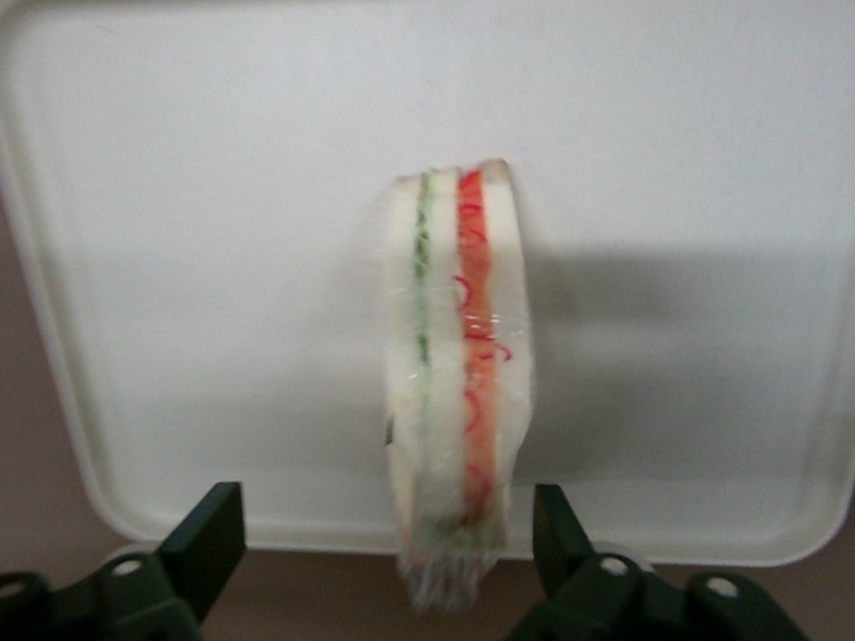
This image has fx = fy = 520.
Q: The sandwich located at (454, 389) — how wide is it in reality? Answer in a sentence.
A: The sandwich located at (454, 389) is approximately 0.049 m in width.
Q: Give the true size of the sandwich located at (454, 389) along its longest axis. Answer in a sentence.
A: In real life, the sandwich located at (454, 389) is about 0.166 m long.
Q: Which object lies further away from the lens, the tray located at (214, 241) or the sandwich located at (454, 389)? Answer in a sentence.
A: Checking the tray located at (214, 241) against the sandwich located at (454, 389), the farther from the camera turns out to be the tray.
